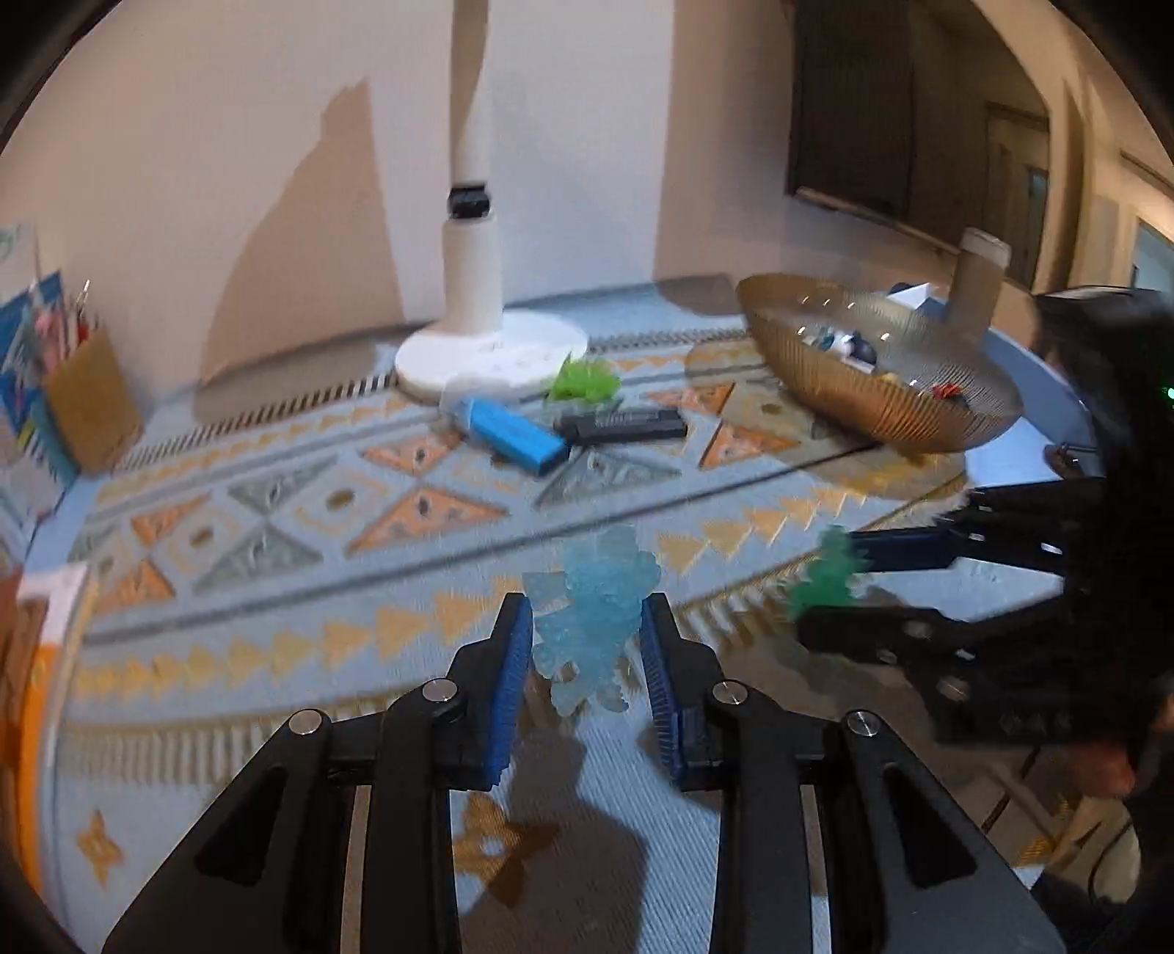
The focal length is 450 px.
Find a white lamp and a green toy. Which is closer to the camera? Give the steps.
White lamp: at (511, 349), depth ~ 33.6 cm
Green toy: at (585, 379), depth ~ 30.4 cm
Comparison: 30.4 < 33.6
Closer to the camera: green toy
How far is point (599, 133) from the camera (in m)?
0.336
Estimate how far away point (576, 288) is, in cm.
44.2
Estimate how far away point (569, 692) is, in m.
0.115
